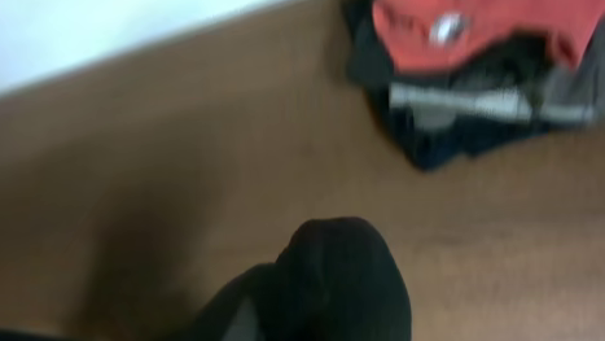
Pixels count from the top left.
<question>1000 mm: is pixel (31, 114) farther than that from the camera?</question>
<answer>nope</answer>
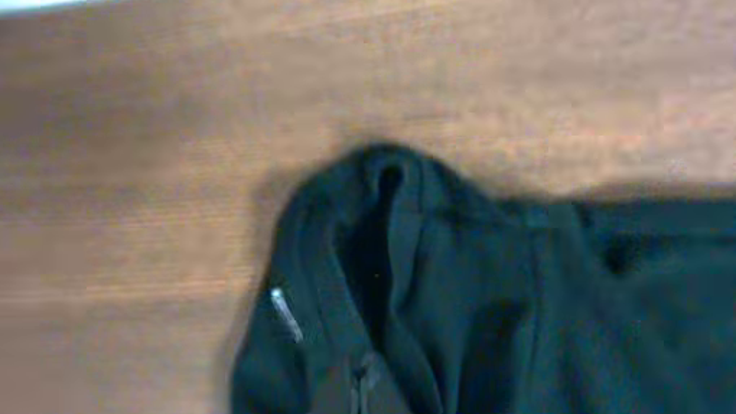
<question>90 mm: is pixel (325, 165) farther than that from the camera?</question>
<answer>yep</answer>
